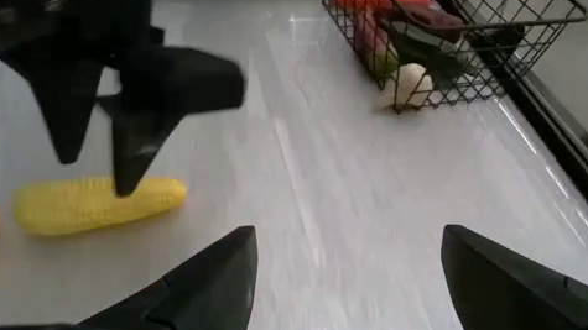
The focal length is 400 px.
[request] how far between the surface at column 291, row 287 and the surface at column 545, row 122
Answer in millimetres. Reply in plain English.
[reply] Straight-line distance, the surface at column 291, row 287 to the surface at column 545, row 122: 365 mm.
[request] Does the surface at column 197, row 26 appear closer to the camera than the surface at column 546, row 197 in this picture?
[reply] No
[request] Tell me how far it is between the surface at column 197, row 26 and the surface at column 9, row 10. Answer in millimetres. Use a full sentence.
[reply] A straight line from the surface at column 197, row 26 to the surface at column 9, row 10 would be 363 mm long.
